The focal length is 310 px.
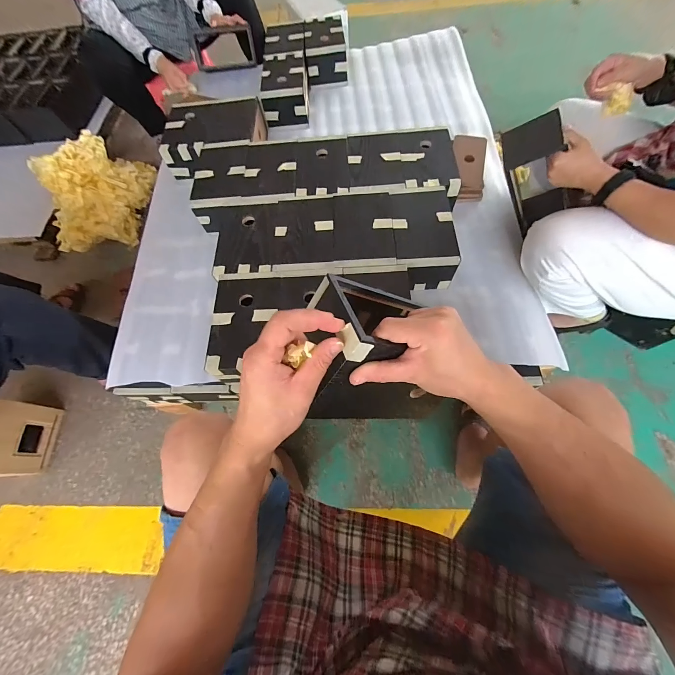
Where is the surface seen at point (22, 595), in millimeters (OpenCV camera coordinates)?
(-816, 668, 810)

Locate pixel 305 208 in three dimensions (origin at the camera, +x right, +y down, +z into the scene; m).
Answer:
(-0.077, -0.313, 0.734)

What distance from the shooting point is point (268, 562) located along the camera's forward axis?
36.2cm

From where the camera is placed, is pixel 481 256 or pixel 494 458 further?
pixel 481 256

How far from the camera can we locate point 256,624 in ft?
1.119

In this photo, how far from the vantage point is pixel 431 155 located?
779 mm

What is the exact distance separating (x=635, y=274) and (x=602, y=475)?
1.865 feet

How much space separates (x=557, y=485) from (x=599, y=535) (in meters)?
0.048

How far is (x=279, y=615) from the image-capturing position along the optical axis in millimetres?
347

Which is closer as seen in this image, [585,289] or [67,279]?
[585,289]

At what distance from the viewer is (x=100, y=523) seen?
33.96 inches

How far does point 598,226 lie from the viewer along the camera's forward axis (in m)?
0.582

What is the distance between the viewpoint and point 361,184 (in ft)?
2.480

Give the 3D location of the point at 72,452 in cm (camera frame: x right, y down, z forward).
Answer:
(-80.3, 34.8, 93.9)

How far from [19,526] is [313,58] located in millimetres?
1725

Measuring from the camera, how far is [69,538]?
874 millimetres

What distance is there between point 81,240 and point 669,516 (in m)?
1.549

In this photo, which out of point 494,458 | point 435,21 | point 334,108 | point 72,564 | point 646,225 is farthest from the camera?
point 435,21

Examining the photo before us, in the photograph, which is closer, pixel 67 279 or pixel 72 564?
pixel 72 564

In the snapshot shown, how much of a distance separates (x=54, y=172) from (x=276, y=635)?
1.410m

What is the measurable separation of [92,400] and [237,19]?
58.87 inches

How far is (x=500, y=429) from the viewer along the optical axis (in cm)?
31.4

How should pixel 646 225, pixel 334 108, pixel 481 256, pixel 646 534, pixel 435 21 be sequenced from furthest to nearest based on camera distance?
pixel 435 21, pixel 334 108, pixel 481 256, pixel 646 225, pixel 646 534
